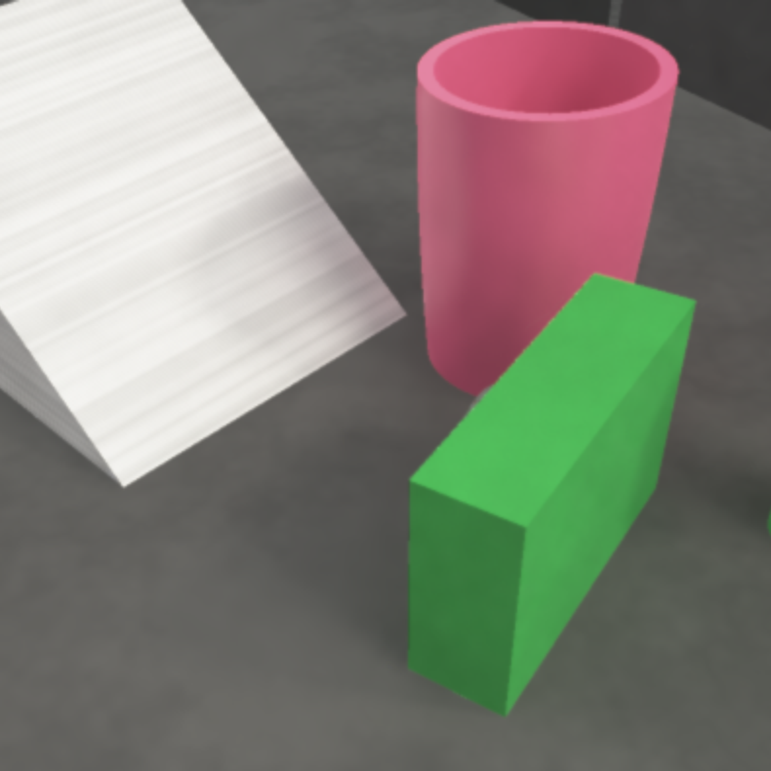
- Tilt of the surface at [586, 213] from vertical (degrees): 2°
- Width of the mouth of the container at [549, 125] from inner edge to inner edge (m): 0.06m
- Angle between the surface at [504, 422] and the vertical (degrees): 90°
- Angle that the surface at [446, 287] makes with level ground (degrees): 86°
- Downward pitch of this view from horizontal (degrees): 37°
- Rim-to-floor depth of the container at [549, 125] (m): 0.09m
